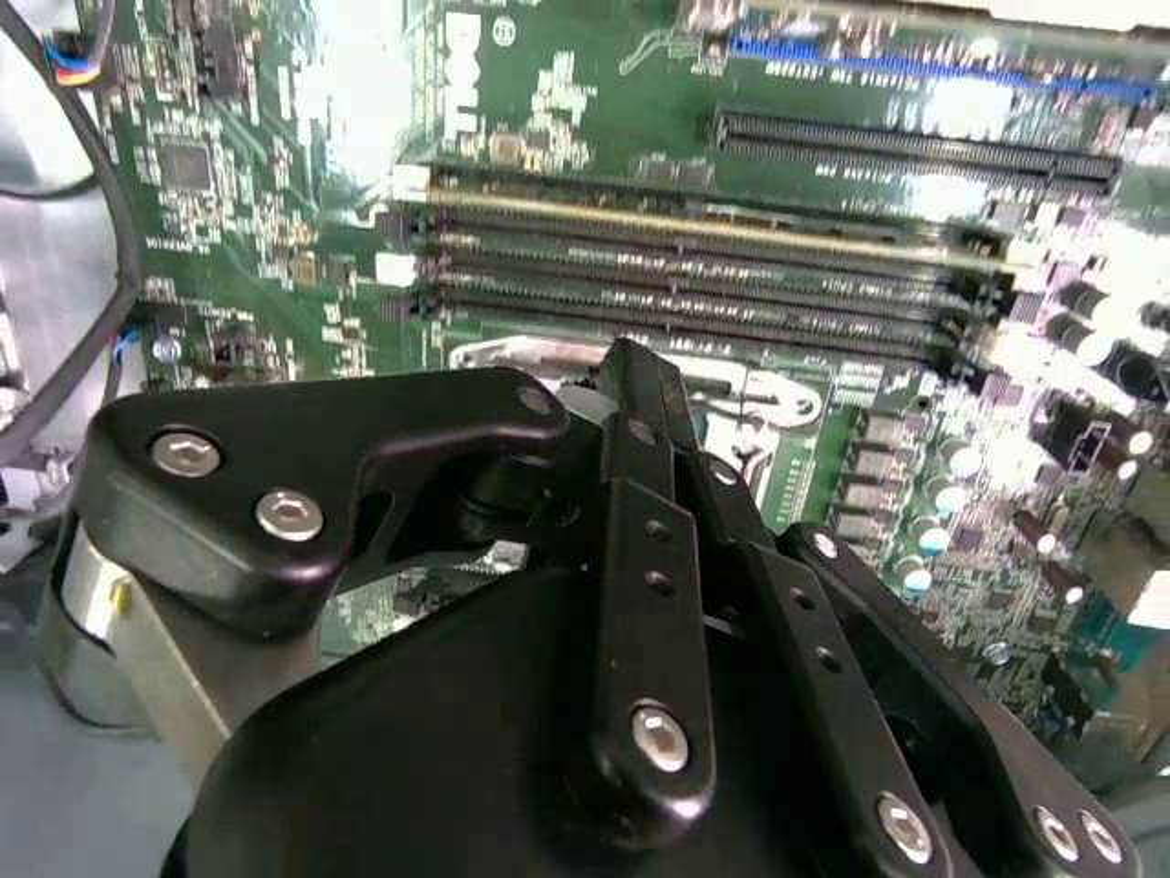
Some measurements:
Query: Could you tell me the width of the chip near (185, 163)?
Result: Around 1.3cm, I'd say.
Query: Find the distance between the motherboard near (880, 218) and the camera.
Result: The motherboard near (880, 218) sits about 17.7cm away.
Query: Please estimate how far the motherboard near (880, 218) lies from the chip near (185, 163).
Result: Just about 17.7cm.
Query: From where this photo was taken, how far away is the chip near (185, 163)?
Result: Approximately 18.5cm.
